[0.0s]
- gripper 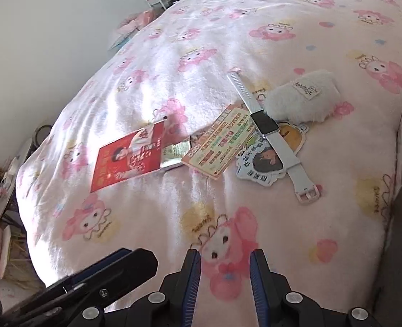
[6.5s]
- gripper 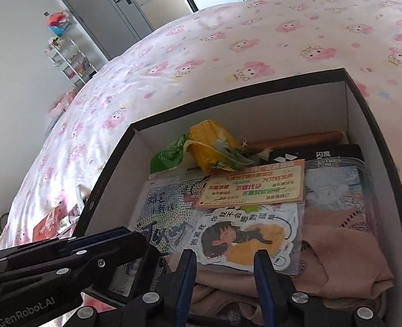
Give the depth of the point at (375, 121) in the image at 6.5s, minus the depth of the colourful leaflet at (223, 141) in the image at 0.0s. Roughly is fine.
-14 centimetres.
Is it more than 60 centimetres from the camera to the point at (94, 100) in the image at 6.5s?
Yes.
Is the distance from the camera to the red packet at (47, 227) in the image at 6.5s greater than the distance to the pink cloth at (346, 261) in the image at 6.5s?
Yes.
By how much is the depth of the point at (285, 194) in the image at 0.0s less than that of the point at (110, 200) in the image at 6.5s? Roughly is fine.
7 centimetres.
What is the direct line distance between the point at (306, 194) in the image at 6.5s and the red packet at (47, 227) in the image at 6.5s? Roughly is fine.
56 centimetres.
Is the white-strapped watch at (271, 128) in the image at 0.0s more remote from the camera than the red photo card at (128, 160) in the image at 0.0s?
No.
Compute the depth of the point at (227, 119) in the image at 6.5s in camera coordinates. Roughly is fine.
27 centimetres.
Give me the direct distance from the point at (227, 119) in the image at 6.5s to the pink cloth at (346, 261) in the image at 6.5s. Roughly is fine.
21 centimetres.
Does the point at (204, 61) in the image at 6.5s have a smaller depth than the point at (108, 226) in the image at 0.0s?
No.
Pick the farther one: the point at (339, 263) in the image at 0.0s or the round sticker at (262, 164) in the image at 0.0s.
The round sticker at (262, 164) in the image at 0.0s.
